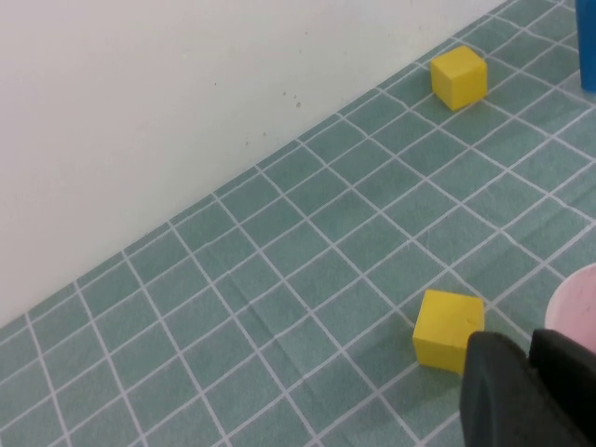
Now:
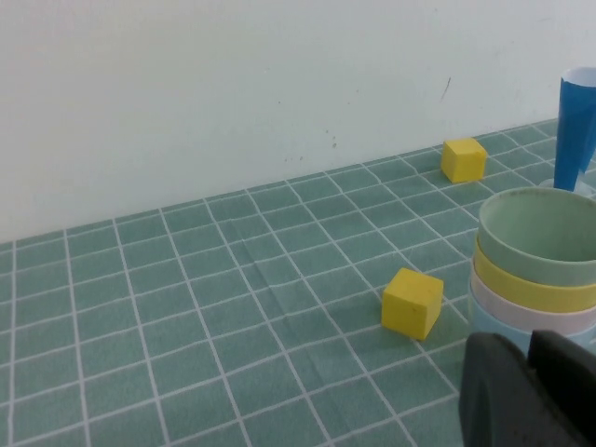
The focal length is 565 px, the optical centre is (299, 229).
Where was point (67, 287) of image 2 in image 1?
[50, 397]
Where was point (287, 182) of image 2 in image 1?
[258, 168]
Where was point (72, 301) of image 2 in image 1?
[59, 417]
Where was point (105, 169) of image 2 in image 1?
[41, 237]
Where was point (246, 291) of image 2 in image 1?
[250, 350]
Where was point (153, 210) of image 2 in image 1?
[116, 256]
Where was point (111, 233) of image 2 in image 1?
[78, 303]
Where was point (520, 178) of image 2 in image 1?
[533, 80]
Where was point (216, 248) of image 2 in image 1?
[201, 292]
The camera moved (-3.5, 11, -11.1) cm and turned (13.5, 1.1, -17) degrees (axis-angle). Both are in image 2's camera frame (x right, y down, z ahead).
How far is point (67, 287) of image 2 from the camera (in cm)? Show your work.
Match in image 1: (50, 397)
Lens distortion: small
With the camera's turn undone = (50, 397) rotated by (-13.5, -1.1, 17) degrees = (-49, 462)
Parallax in y = 462 - 287 = 175 px
Pixels from centre = 462 - 229 = 233 px
Depth = (focal length * move down - pixels from centre * move ahead) / parallax = (565 * 11 - 233 * (-11.1)) / 175 = (6215 - (-2586.3)) / 175 = 8801.3 / 175 = 50.3 cm
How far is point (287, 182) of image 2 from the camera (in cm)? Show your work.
Match in image 1: (258, 168)
Lens distortion: small
With the camera's turn undone = (258, 168) rotated by (-13.5, -1.1, 17) degrees = (247, 289)
Parallax in y = 289 - 182 = 107 px
Pixels from centre = 289 - 229 = 60 px
Depth = (focal length * move down - pixels from centre * move ahead) / parallax = (565 * 11 - 60 * (-11.1)) / 107 = (6215 - (-666)) / 107 = 6881 / 107 = 64.3 cm
